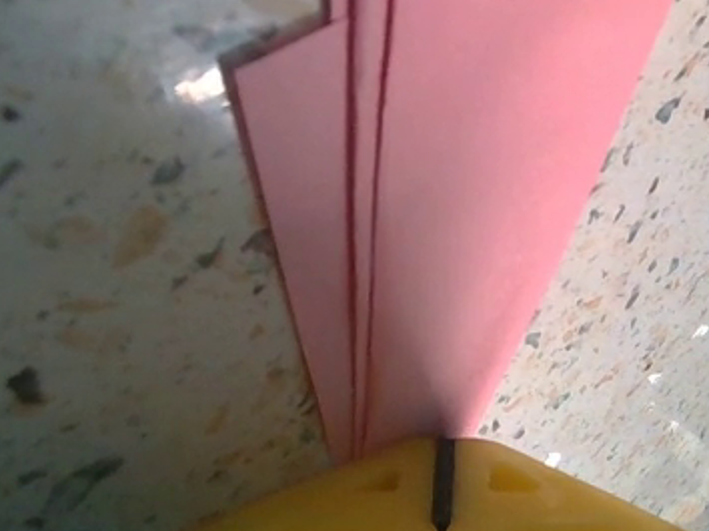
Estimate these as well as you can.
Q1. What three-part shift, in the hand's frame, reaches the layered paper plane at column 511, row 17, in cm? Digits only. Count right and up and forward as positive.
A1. (+1, +6, +0)

